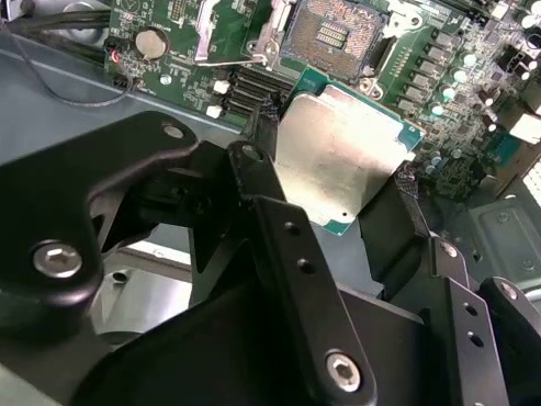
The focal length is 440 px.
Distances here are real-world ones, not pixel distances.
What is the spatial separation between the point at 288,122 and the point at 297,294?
0.264 feet

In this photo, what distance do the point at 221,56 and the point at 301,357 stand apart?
0.897ft

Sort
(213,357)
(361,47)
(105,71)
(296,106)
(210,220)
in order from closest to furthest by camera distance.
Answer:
(213,357) → (210,220) → (296,106) → (361,47) → (105,71)

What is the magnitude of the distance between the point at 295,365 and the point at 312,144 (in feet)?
0.305

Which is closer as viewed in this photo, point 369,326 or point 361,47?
point 369,326

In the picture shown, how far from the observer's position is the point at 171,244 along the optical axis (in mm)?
216

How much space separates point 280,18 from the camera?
27.5cm

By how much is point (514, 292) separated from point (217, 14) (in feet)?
0.818

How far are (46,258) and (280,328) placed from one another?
0.036 metres

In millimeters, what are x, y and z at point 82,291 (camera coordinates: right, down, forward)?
(-26, 12, 63)

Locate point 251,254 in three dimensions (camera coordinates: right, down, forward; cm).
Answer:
(-0.4, 1.0, 8.8)

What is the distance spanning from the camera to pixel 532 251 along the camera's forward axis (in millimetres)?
258

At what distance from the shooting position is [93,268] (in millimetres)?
66

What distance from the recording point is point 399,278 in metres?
0.122

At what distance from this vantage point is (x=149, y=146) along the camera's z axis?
97 mm

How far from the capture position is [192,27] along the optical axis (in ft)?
0.958

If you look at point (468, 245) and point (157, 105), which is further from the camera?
point (157, 105)

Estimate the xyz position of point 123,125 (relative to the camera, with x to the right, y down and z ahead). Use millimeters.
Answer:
(-33, -17, 98)

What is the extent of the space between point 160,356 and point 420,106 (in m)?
0.294

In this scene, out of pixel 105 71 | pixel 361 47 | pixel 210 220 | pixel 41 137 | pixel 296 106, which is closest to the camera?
pixel 210 220

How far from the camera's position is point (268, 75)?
1.008ft

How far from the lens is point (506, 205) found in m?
0.296

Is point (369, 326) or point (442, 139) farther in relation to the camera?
point (442, 139)
